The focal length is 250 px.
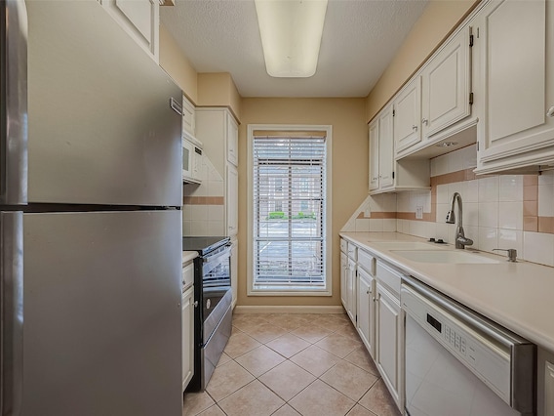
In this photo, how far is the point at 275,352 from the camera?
2.14 meters

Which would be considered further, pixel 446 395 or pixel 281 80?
pixel 281 80

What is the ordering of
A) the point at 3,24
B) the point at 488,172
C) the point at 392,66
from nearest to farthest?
the point at 3,24
the point at 488,172
the point at 392,66

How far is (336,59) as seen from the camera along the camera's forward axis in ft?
7.21

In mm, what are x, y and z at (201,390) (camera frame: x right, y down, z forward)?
(-492, 1197, 1689)

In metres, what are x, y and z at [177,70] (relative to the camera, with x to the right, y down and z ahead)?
(-0.79, -1.10, 2.07)

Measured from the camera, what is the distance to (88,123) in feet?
1.92

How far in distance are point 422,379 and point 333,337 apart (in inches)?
53.4

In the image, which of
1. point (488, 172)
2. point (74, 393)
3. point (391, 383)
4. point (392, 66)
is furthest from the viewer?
point (392, 66)

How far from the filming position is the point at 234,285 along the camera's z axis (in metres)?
2.83

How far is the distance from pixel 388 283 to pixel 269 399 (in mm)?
1053

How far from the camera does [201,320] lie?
167 centimetres

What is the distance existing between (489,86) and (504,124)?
23 cm

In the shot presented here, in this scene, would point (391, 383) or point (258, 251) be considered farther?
point (258, 251)

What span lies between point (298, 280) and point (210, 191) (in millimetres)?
1487

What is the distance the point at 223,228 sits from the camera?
8.47 ft

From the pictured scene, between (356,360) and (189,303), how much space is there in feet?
4.52

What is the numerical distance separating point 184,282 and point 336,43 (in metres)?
2.08

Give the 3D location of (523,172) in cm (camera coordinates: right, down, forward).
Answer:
(121, -17, 118)

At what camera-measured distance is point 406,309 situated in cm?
122

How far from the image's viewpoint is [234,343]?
230 centimetres

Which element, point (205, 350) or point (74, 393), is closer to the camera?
point (74, 393)

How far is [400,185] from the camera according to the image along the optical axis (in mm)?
2212
